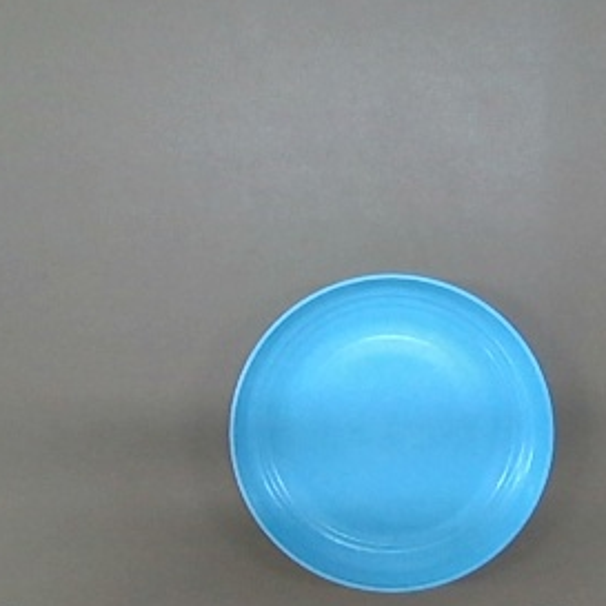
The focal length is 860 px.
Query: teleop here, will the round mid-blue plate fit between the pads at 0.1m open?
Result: No.
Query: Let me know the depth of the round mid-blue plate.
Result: 0.539m.
